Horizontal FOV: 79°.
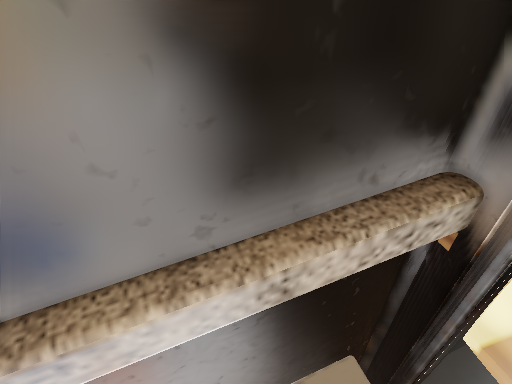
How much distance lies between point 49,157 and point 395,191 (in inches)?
14.15

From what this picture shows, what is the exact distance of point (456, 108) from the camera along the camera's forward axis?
34.0 cm

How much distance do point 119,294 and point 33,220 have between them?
0.350ft

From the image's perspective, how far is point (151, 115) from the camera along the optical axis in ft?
0.72

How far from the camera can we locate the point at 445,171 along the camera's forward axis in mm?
408

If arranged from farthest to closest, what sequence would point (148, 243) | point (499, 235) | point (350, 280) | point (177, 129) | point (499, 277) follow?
point (350, 280), point (499, 277), point (499, 235), point (148, 243), point (177, 129)

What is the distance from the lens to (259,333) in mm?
501

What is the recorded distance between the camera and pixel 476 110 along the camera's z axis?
1.150ft

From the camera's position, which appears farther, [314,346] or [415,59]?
[314,346]

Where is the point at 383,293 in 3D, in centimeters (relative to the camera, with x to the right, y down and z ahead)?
(24.5, 19.5, 59.8)

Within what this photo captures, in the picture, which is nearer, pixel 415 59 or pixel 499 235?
pixel 415 59

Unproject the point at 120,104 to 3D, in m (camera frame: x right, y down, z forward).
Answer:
(-0.090, -0.058, 0.207)

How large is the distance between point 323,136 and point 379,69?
0.07 metres

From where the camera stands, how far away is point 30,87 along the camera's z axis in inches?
7.17

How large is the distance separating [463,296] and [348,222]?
0.22m

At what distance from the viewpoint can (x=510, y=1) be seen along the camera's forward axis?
0.909 ft

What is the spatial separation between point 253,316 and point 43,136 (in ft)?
1.19

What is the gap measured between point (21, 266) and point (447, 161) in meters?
0.47

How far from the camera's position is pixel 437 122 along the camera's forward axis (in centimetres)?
34.2

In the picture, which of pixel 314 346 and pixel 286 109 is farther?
pixel 314 346

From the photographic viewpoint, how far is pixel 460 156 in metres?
0.39

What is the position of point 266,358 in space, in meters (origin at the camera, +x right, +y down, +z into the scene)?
(0.020, 0.309, 0.578)

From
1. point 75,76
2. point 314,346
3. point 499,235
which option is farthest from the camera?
point 314,346
